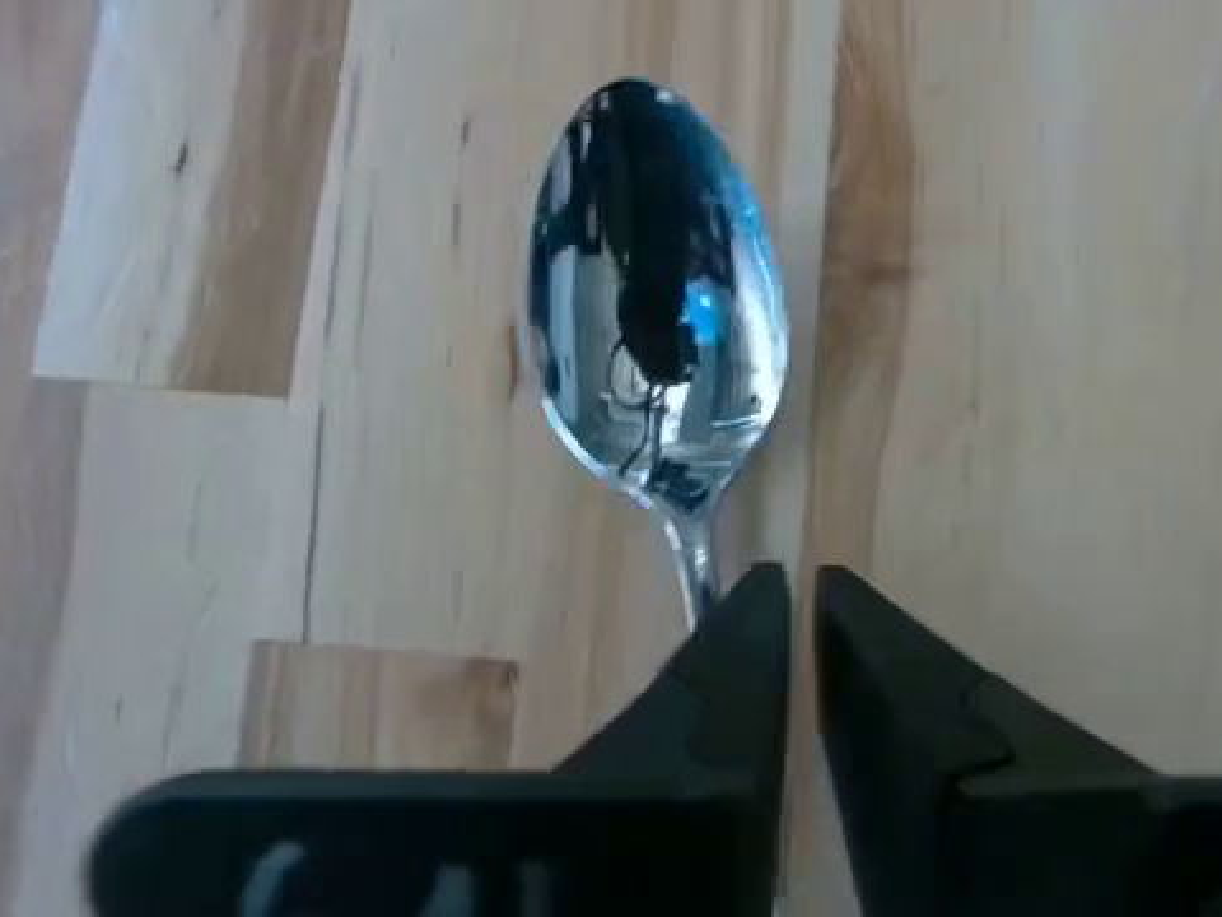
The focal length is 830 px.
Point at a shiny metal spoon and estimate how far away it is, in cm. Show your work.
Location: (655, 281)
Edges: (530, 348), (787, 348)
Span in pixels = 787 - 530 = 257 px
Real span ≈ 3.9 cm
Distance = focal length × real span / span in pixels = 830 × 3.9 / 257 = 12.6 cm
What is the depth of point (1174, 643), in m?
0.150
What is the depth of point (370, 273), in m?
0.154
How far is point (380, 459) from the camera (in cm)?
14.9
